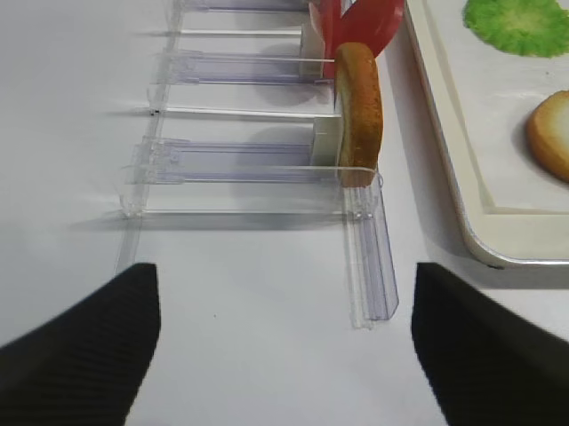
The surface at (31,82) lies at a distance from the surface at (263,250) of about 11 inches.
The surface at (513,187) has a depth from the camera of 13 inches.
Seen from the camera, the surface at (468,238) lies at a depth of 12 inches.
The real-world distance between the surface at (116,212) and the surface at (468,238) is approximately 10 inches.
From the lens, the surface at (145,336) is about 4 inches away.
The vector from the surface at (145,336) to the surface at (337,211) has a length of 9 inches.
